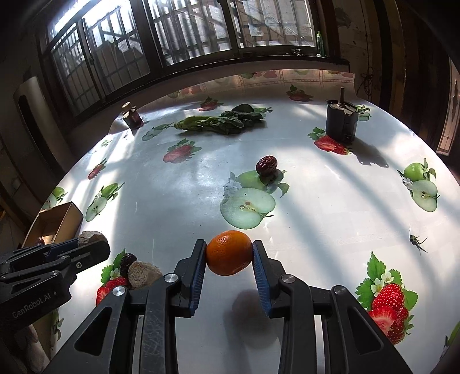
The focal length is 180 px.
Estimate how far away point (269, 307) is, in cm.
6.7
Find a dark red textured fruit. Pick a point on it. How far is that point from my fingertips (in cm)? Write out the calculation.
Where the fingertips would meet: at (228, 247), depth ~ 12.9 cm
Dark red textured fruit: at (267, 164), depth ~ 20.9 cm
Forward = object depth - fingertip depth = 20.9 - 12.9 = 8.0 cm
Right of the fingertips ~ 4.8 cm
Down from the fingertips ~ -7.8 cm
Total distance = sqrt(forward**2 + right**2 + down**2) = sqrt(8.0**2 + 4.8**2 + (-7.8)**2) = 12.2 cm
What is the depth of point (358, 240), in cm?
13.2
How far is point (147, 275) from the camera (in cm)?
13.2
